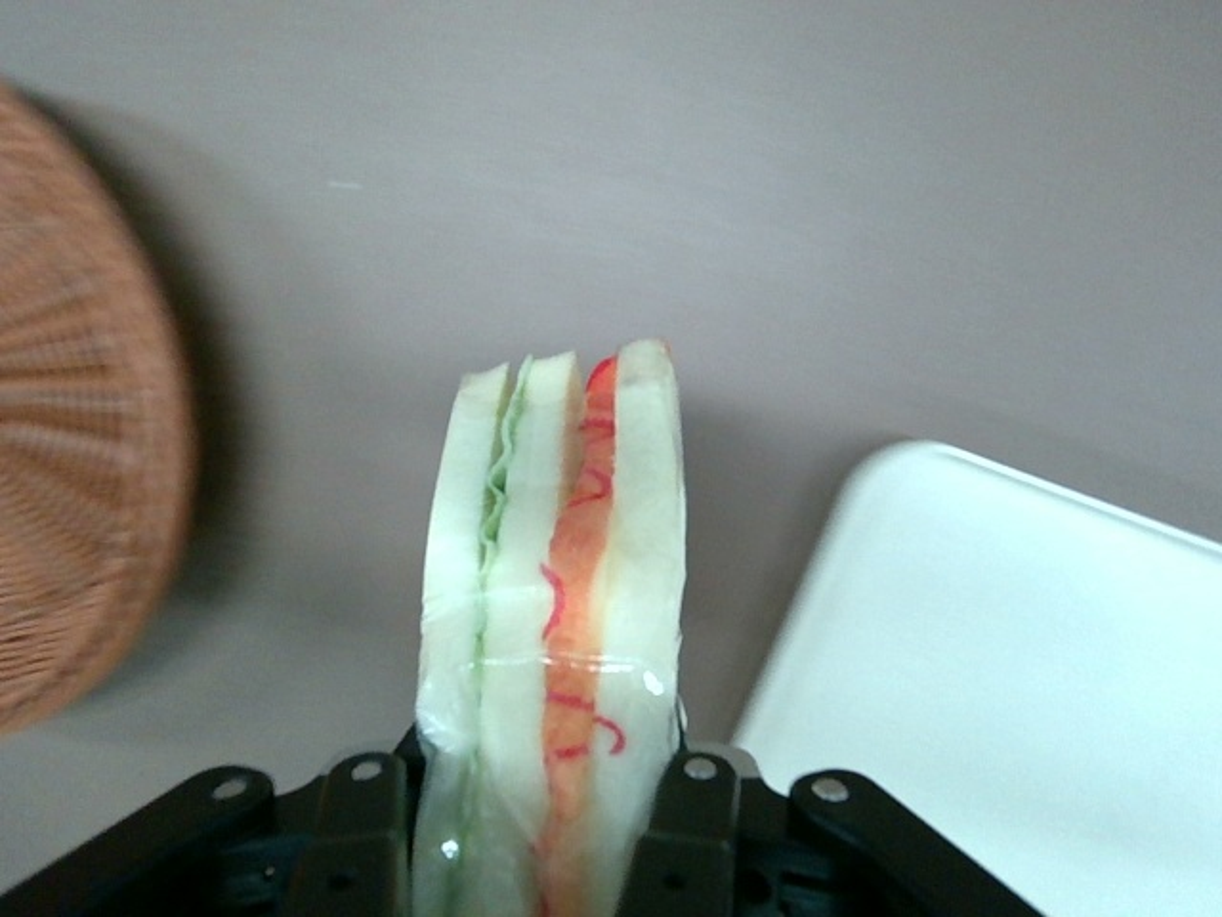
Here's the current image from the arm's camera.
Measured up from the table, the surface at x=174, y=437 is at 54 mm.
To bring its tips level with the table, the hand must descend 171 mm.
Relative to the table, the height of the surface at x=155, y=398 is 53 mm.
